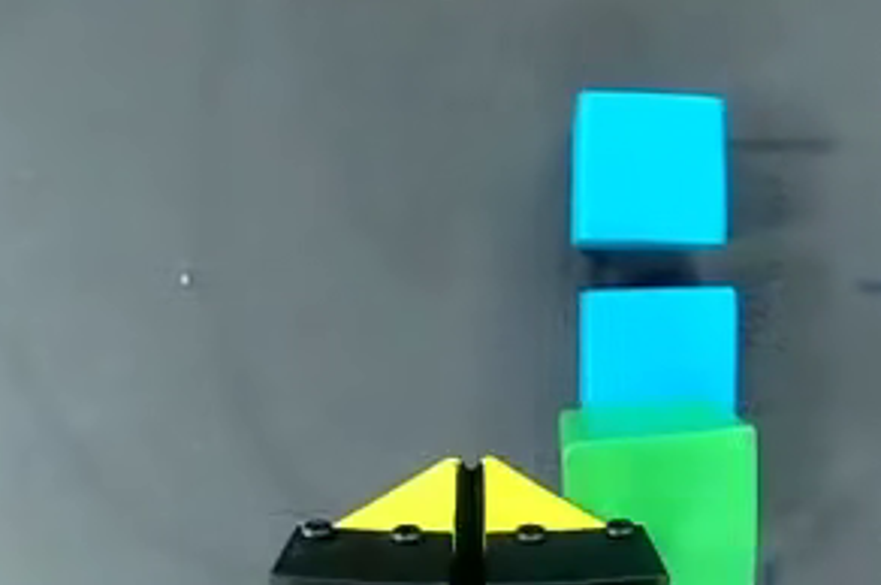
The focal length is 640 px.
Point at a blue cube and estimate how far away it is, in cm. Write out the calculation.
Position in the image: (650, 149)
Edge pixels: (574, 170), (725, 170)
Apparent size = 725 − 574 = 151 px
Physical size ≈ 3.1 cm
Distance from the camera = focal length × physical size / apparent size = 640 × 3.1 / 151 = 13.1 cm
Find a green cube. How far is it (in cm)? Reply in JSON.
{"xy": [671, 468], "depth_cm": 8.8}
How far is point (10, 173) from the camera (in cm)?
17.1
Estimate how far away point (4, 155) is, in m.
0.172
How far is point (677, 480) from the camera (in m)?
0.088
